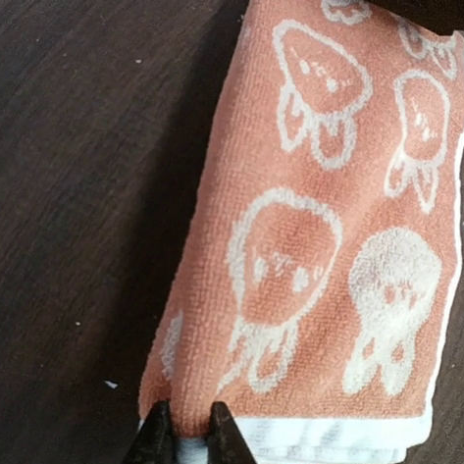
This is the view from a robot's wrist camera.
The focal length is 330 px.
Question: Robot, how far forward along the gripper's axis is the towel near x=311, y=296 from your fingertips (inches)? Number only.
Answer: 0.9

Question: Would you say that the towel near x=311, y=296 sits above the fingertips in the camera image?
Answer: yes

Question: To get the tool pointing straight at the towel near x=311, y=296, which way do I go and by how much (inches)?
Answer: 1.6 to the right; 1.2 up

